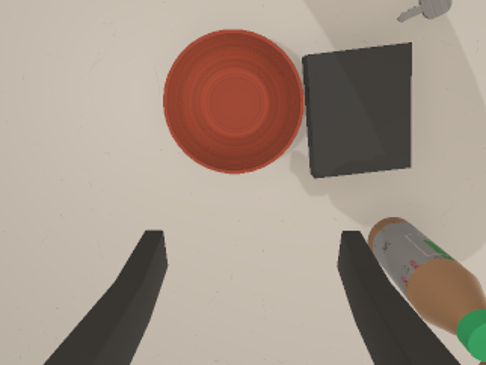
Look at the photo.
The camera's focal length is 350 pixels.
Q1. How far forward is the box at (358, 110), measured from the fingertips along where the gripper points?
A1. 204mm.

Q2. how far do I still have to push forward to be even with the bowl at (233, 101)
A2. 225mm.

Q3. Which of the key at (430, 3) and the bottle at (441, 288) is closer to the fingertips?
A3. The bottle.

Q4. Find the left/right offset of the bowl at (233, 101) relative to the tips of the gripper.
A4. 19mm left.

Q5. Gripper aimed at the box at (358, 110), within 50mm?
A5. No.

